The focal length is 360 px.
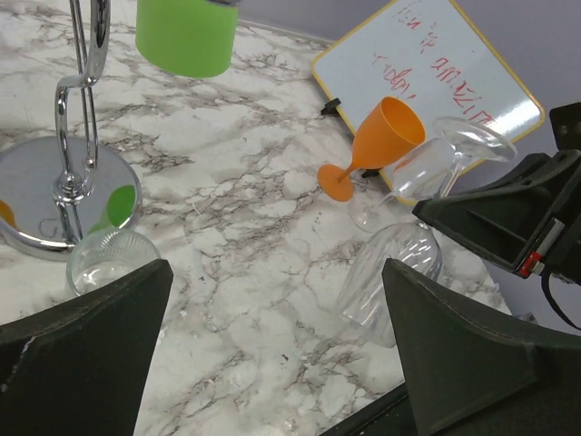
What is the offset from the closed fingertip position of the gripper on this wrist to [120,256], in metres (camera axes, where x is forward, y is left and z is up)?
(0.145, 0.137, -0.010)

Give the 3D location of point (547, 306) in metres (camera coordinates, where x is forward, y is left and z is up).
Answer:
(0.702, -0.508, -0.168)

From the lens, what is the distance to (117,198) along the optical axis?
39.2 cm

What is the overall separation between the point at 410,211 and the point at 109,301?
0.655 m

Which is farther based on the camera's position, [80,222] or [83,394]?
[80,222]

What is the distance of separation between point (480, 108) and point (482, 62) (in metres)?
0.084

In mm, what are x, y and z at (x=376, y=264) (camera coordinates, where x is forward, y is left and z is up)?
(283, -66, -34)

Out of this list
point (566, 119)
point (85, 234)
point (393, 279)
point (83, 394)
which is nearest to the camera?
point (83, 394)

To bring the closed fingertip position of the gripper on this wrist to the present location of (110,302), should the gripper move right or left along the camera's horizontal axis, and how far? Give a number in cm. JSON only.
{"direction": "left", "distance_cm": 4.5}

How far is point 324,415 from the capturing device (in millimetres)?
417

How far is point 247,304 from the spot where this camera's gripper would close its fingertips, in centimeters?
30.0

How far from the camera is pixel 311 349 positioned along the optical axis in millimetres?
450

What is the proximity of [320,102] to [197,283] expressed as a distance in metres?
0.462

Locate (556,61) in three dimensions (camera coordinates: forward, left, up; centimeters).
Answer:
(63.7, -47.7, 29.1)

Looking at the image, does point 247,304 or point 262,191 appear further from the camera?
point 262,191

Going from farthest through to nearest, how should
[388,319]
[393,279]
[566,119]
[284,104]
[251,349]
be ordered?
[284,104], [251,349], [566,119], [388,319], [393,279]

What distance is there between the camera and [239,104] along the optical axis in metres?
0.591

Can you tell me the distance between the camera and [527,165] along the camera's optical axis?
0.967ft

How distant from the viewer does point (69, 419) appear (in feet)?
0.270

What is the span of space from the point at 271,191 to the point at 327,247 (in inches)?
4.70

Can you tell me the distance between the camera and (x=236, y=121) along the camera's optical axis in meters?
0.570

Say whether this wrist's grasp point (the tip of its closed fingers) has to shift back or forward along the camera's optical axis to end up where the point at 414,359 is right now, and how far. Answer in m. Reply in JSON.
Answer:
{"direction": "back", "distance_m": 0.034}

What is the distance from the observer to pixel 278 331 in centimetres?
43.7

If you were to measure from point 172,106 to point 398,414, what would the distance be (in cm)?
53.0

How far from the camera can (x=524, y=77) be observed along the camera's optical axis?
0.680 m

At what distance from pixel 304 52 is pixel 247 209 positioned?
454mm

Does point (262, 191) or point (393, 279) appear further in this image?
point (262, 191)
